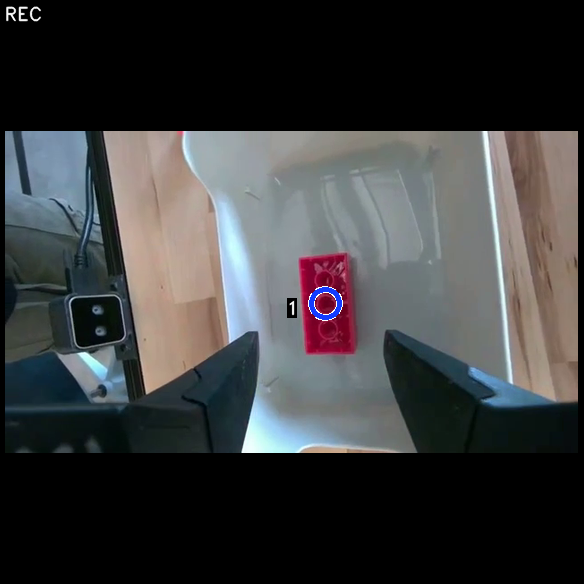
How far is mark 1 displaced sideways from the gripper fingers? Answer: right by 0.8 cm
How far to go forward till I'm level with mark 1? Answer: approximately 8.1 cm
